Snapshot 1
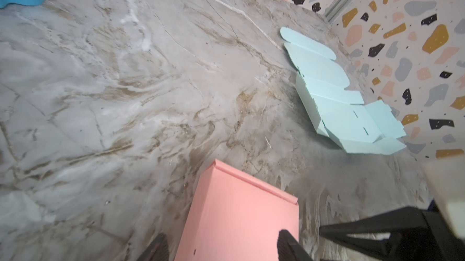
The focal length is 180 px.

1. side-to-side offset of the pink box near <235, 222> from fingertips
right by 1.2 centimetres
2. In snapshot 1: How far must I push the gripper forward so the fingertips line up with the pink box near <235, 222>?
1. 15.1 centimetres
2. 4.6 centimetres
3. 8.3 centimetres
2
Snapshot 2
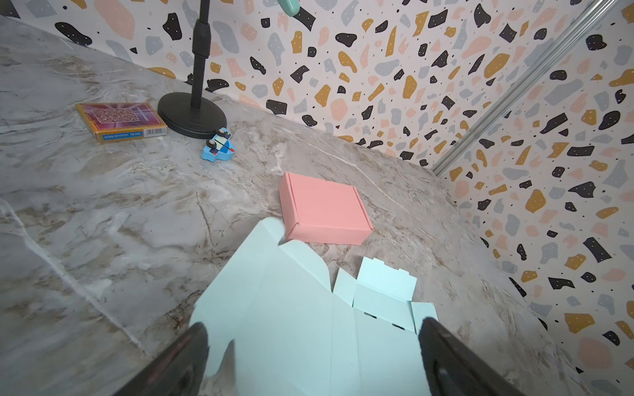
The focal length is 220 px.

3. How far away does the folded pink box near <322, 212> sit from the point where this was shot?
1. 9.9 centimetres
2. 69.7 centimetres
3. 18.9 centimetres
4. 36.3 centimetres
4
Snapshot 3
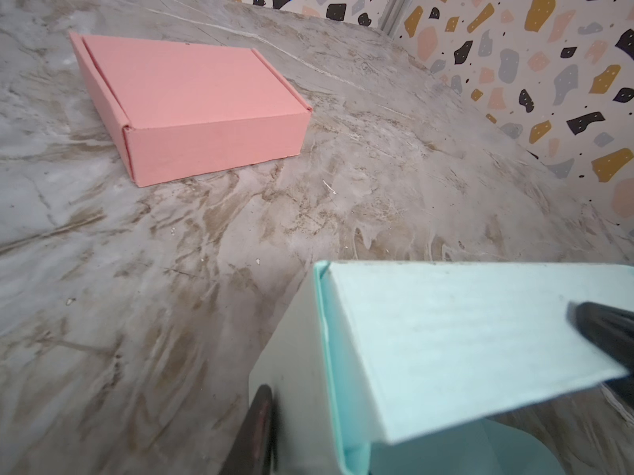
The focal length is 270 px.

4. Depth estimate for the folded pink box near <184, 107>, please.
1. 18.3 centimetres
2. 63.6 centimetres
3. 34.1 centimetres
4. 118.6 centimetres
1
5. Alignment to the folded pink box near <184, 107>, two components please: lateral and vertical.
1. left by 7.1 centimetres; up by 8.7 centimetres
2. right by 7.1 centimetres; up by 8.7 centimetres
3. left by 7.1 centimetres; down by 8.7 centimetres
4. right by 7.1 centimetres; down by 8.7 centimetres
1
